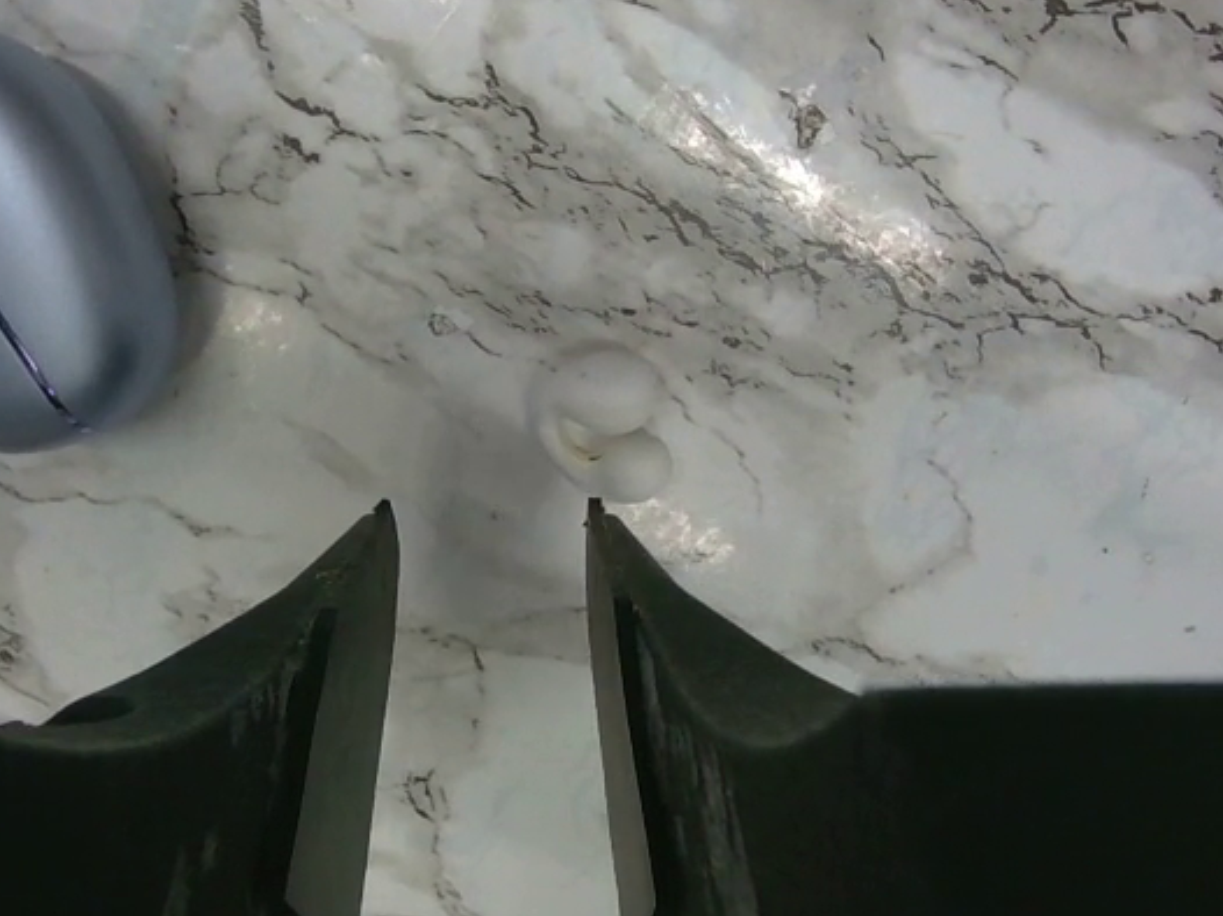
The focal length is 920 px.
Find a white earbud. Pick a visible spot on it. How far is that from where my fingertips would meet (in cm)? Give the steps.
Where the fingertips would meet: pixel (489, 539), depth: about 14.9 cm
White earbud: pixel (596, 401), depth: about 16.6 cm
Ahead = object depth - fingertip depth = 16.6 - 14.9 = 1.7 cm
Right of the fingertips: about 1.9 cm
Down from the fingertips: about -2.3 cm
Straight-line distance = sqrt(ahead^2 + right^2 + down^2) = sqrt(1.7^2 + 1.9^2 + (-2.3)^2) = 3.4 cm
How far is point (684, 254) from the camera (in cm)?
15.8
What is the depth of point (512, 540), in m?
0.17
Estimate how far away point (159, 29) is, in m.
0.14
